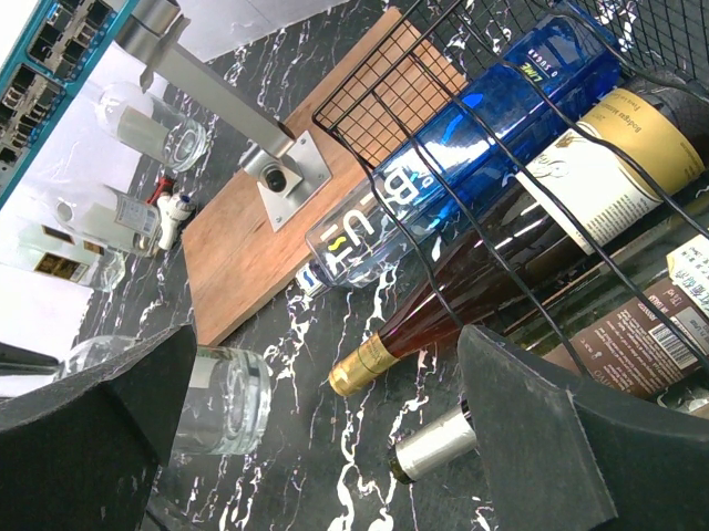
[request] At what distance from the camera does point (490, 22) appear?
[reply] Close to 19.5 inches.
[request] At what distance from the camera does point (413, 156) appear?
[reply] Close to 15.4 inches.
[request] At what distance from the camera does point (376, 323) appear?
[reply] Close to 18.2 inches.
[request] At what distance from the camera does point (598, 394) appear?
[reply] Close to 3.5 inches.
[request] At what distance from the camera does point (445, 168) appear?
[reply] Close to 14.9 inches.
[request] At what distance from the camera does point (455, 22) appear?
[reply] Close to 20.7 inches.
